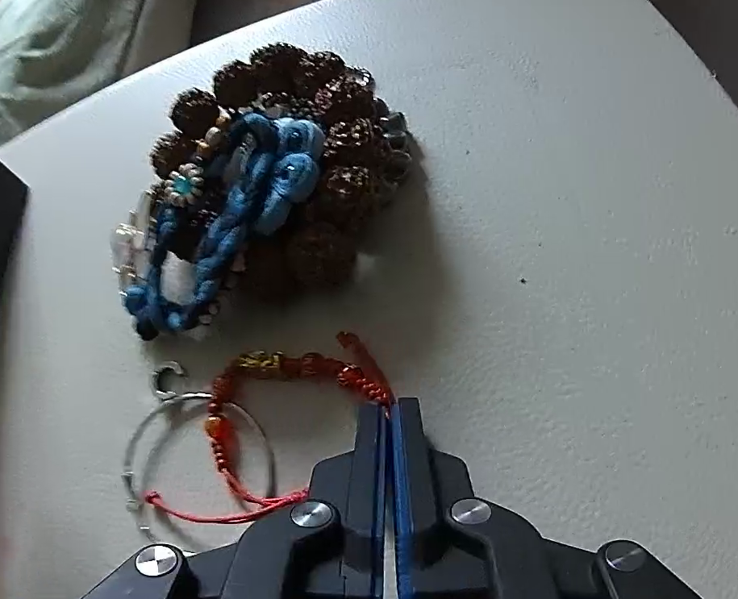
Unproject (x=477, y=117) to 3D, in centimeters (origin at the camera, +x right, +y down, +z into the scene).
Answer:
(3.7, -6.3, 16.2)

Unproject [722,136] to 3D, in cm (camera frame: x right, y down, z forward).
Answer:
(12.1, -5.5, 13.2)

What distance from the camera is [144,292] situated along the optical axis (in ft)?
0.499

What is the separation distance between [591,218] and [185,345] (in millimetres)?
134

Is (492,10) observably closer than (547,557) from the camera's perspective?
No

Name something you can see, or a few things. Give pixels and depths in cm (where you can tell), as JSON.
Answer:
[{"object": "thin silver hoop", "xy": [151, 438]}, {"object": "white table", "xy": [619, 218], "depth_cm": 13.3}, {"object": "red string bracelet", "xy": [296, 381]}, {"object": "blue braided cord", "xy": [248, 194]}]

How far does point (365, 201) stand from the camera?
0.454 ft

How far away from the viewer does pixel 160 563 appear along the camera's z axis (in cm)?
6.4

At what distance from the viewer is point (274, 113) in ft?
0.490

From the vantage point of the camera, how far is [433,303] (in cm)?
13.9

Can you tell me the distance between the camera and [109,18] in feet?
1.849

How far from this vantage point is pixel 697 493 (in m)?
0.098

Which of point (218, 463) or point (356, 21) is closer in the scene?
point (218, 463)

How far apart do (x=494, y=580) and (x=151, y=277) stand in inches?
5.30

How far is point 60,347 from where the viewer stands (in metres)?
0.170

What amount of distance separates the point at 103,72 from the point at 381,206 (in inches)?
22.40

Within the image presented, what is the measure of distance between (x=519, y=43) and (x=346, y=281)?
11.9cm

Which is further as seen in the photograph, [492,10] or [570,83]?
[492,10]
